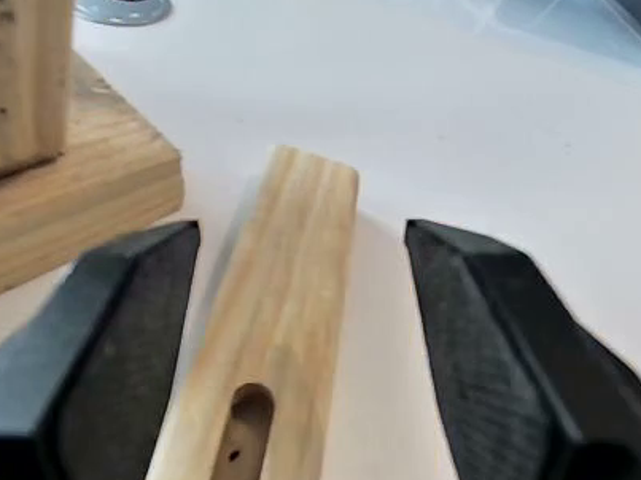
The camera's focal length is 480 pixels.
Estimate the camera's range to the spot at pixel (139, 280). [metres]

0.071m.

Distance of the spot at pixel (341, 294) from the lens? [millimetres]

137mm.

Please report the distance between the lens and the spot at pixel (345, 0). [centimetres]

34.1cm.

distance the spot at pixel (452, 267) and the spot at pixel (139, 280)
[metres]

0.050m.

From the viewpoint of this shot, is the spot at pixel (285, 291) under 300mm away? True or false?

True.

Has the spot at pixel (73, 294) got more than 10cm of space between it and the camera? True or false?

False.

